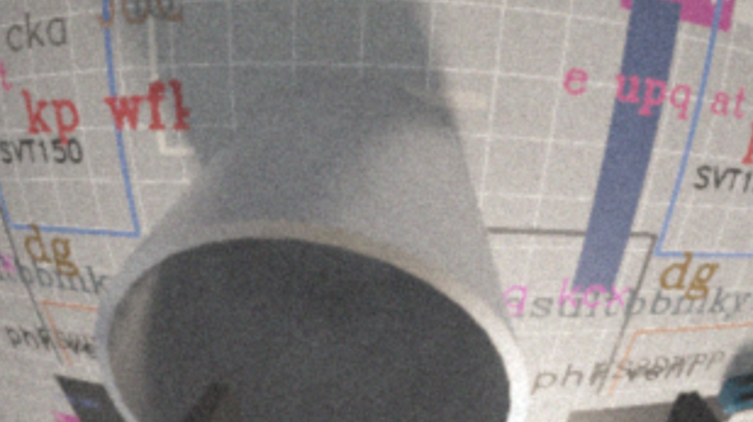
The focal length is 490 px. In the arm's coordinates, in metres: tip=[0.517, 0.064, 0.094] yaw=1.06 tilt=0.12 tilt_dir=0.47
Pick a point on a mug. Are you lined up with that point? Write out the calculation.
Mug: pixel (325, 323)
Where the gripper would land: (433, 219)
Gap right in the image ~ -0.041 m
Gap up in the image ~ -0.032 m
Image right, in the arm's axes = (cos(yaw), sin(yaw)) = (cos(1.06), sin(1.06)) = (0.489, 0.872)
Image up, in the arm's axes = (-sin(yaw), cos(yaw)) = (-0.872, 0.489)
Move = gap right * image right + gap up * image up = -0.041 * (0.489, 0.872) + (-0.032) * (-0.872, 0.489) = (0.008, -0.051) m
Target = tip + move = (0.517, 0.064) + (0.008, -0.051) = (0.525, 0.013) m
Distance to move = sqrt(0.008**2 + (-0.051)**2) = 0.052 m
Lined up (within 0.02 m)? 0.052 >= 0.02, so no
